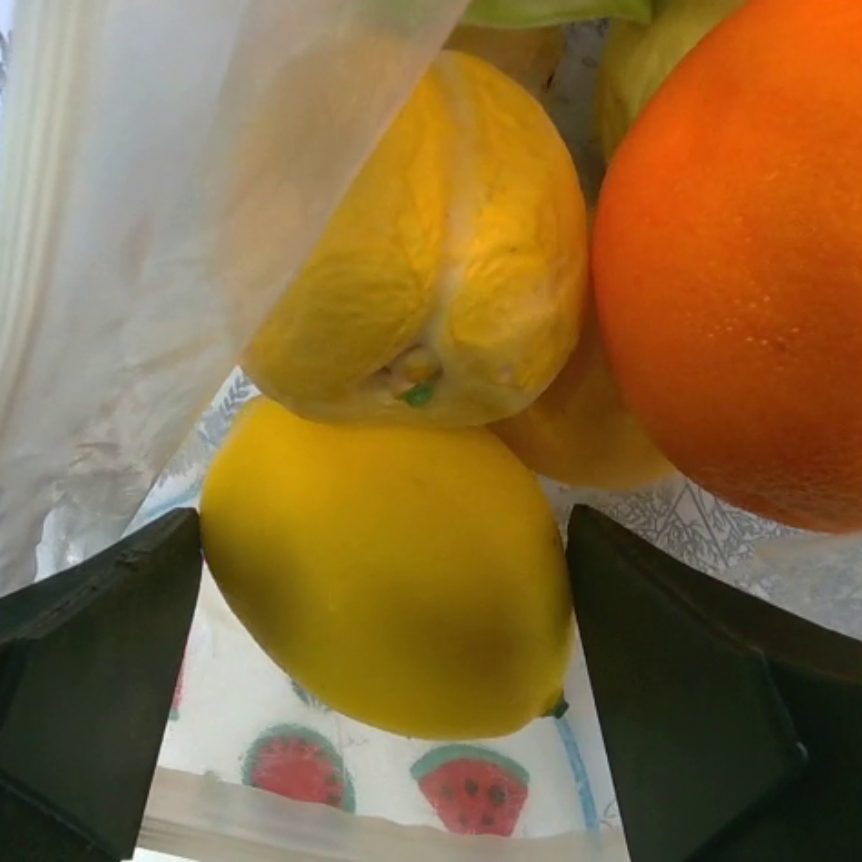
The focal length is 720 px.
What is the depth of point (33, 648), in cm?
7.8
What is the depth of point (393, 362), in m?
0.107
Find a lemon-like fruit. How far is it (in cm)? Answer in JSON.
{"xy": [388, 557], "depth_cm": 12.0}
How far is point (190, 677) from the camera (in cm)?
24.7
